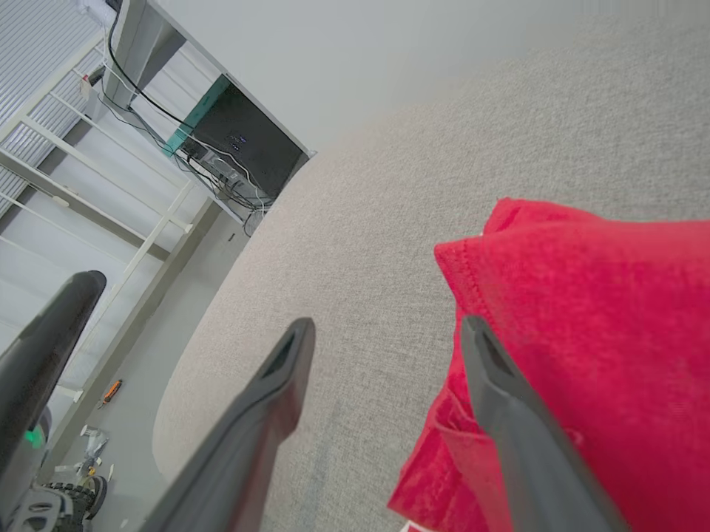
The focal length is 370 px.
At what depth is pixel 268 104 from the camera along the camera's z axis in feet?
3.004

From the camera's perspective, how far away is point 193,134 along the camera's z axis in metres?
1.291

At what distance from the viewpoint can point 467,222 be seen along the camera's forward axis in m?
0.219

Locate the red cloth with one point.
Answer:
(650, 332)

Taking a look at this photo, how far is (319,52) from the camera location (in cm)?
72.3

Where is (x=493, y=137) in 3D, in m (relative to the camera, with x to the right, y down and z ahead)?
(0.105, -0.097, 0.266)

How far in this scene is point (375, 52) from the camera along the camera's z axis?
668 mm

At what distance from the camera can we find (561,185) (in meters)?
0.186

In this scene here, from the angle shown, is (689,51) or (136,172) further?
(136,172)

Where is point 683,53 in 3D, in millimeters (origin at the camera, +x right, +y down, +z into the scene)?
(189, -124, 188)

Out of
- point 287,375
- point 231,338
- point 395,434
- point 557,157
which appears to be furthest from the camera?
point 231,338

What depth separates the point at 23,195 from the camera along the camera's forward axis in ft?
7.786

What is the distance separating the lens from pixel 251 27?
29.02 inches

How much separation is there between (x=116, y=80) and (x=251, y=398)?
1.389 metres

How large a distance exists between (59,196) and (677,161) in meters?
3.203

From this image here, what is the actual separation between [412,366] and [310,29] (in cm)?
71.8

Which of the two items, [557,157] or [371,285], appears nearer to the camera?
[557,157]

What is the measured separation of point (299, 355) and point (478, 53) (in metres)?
0.648
